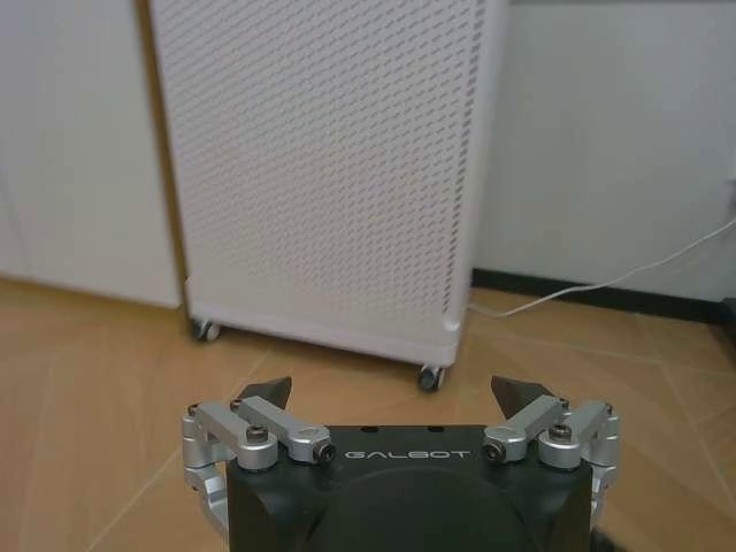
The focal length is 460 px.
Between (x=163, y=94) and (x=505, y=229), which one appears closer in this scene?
(x=163, y=94)

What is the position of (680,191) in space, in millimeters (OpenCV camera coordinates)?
(702, -209, 1015)

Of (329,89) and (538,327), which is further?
(538,327)

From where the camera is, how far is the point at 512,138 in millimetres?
1080

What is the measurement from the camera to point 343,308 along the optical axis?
823 millimetres

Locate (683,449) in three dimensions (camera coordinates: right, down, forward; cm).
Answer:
(49.3, 25.9, 70.6)

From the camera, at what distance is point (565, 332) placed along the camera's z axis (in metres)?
1.015

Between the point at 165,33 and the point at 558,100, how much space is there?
2.656ft

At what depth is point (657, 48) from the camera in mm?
922

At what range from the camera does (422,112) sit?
0.643 metres

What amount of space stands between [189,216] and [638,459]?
861mm

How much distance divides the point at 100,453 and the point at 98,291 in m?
0.438

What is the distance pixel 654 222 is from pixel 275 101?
2.954ft

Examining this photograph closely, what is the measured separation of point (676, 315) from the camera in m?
1.088

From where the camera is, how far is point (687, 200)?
1.018 m

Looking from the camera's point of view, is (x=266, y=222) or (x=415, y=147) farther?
(x=266, y=222)

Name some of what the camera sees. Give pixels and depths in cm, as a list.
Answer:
- white perforated appliance [323, 173]: 72.7 cm

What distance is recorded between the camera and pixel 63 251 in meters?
0.982
